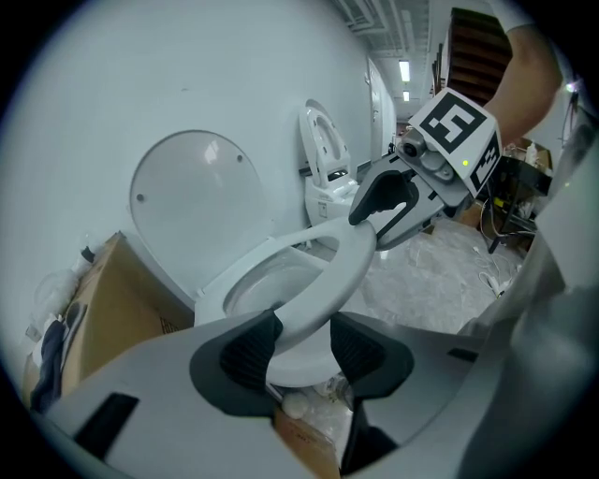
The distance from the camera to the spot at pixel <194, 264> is 0.320 m.
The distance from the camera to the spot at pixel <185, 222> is 0.288 m.
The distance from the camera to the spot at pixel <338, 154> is 0.874 m.
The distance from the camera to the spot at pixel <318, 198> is 0.854 m.
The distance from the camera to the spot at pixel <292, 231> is 1.016 m.
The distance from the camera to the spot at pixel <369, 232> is 0.174 m.
